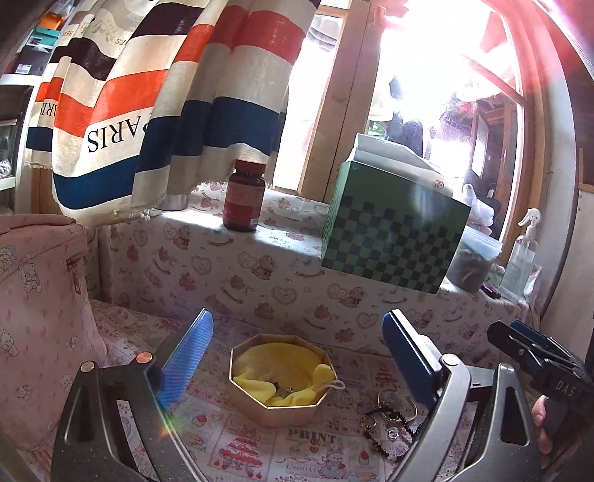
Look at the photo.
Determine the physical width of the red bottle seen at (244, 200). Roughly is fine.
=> around 5 cm
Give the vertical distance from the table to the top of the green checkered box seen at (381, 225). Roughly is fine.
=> around 27 cm
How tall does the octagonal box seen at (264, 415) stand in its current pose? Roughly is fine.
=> around 3 cm
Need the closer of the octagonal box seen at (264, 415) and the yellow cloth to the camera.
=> the octagonal box
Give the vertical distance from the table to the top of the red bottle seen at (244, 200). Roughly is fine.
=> around 24 cm
